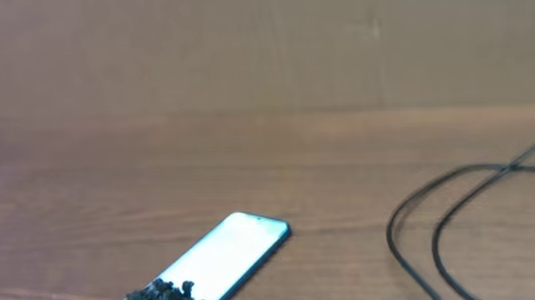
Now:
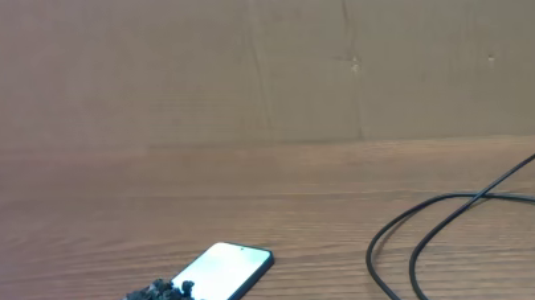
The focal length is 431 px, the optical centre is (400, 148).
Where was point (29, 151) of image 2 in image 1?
[55, 120]
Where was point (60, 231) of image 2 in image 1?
[82, 200]
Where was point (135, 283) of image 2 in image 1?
[152, 254]
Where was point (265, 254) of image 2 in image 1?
[282, 226]
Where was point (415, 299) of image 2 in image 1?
[438, 277]
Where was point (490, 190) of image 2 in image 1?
[520, 162]
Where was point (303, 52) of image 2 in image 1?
[322, 15]
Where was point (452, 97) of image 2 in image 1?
[479, 62]
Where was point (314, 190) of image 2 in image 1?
[333, 161]
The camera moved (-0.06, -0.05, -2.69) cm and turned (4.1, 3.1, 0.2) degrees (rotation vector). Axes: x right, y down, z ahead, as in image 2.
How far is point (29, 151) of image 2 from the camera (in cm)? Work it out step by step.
In image 1: (55, 120)
Lens distortion: small
Corrected for the turn = (55, 120) rotated by (-4.1, -3.1, -0.2) degrees = (16, 152)
Disparity in x = 16 - 29 = -13 px
Pixels from centre = 16 - 400 = -384 px
Depth = (focal length × move right - pixels from centre × move ahead) / disparity = (431 × (-0.06) - (-384) × (-2.69)) / (-13) = (-25.86 - 1032.96) / (-13) = -1058.82 / (-13) = 81.4 cm
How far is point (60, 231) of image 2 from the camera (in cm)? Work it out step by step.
In image 1: (82, 200)
Lens distortion: small
Corrected for the turn = (82, 200) rotated by (-4.1, -3.1, -0.2) degrees = (41, 236)
Disparity in x = 41 - 60 = -19 px
Pixels from centre = 41 - 400 = -359 px
Depth = (focal length × move right - pixels from centre × move ahead) / disparity = (431 × (-0.06) - (-359) × (-2.69)) / (-19) = (-25.86 - 965.71) / (-19) = -991.57 / (-19) = 52.2 cm
